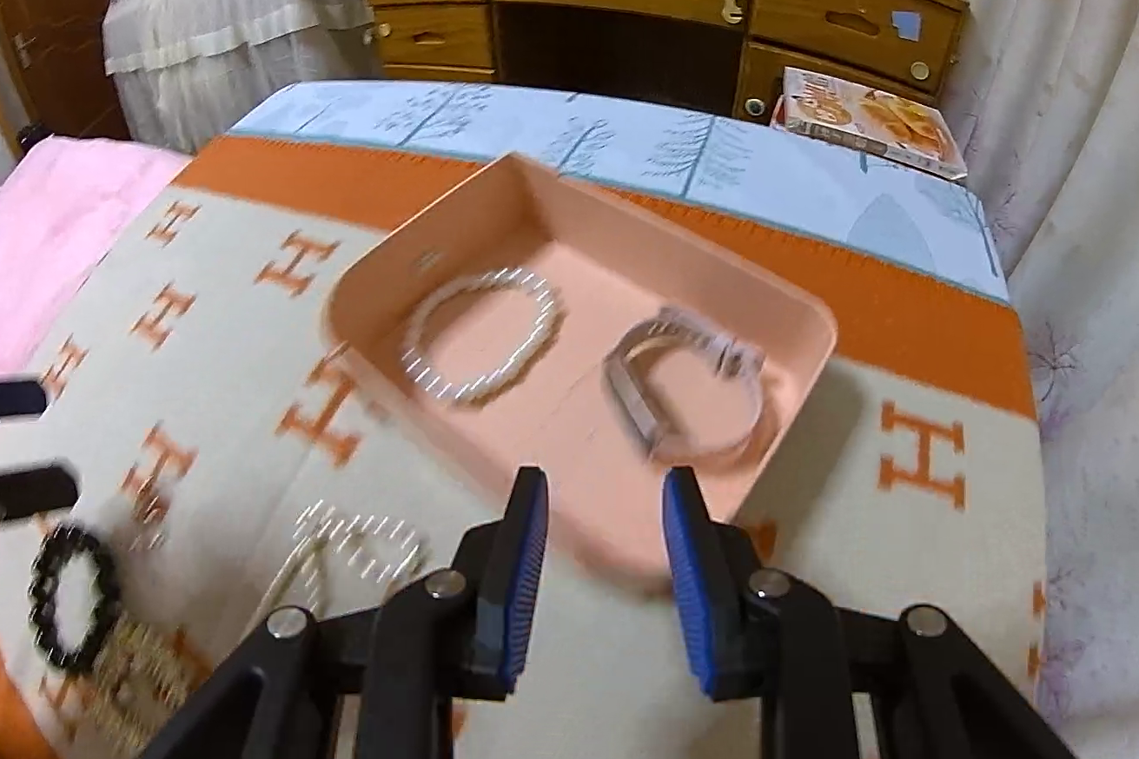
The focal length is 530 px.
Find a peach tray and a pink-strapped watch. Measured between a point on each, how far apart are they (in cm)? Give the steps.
Peach tray: at (613, 260), depth ≈ 25.4 cm
Pink-strapped watch: at (734, 359), depth ≈ 21.5 cm
Gap in the image plane ≈ 6.8 cm
Depth gap = 25.4 − 21.5 = 3.9 cm
Straight-line distance = √(gap in the image plane² + depth gap²) = √(6.8² + 3.9²) = 7.8 cm
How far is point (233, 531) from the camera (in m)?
0.180
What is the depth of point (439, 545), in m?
0.183
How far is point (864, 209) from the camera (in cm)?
30.2
